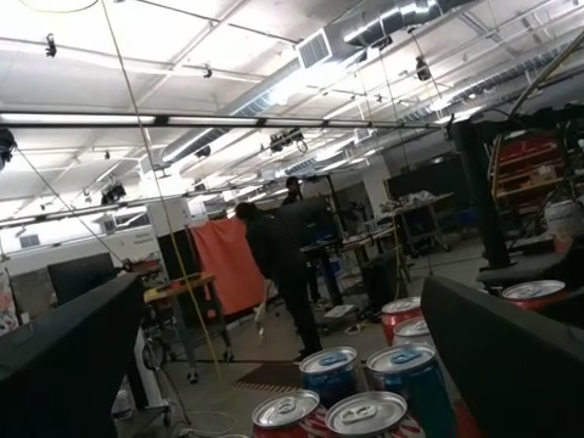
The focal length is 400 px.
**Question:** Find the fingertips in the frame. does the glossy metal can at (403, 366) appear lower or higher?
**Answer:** Lower

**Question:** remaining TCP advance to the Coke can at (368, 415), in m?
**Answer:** Around 0.098 metres

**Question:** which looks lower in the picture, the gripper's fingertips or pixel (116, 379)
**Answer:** Pixel (116, 379)

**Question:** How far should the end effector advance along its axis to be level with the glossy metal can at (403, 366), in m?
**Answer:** Around 0.136 metres

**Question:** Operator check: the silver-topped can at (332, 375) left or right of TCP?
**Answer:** Right

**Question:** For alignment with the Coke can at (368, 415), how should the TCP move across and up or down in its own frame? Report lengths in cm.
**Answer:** Right by 6.6 centimetres and down by 14.7 centimetres

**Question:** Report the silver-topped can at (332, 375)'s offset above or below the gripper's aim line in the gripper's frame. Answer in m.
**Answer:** Down by 0.169 metres

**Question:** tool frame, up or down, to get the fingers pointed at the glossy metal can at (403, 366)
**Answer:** Down

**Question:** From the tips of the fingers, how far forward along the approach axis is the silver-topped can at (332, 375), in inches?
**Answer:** Around 6.3 inches

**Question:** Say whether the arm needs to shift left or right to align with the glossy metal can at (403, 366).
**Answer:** Right

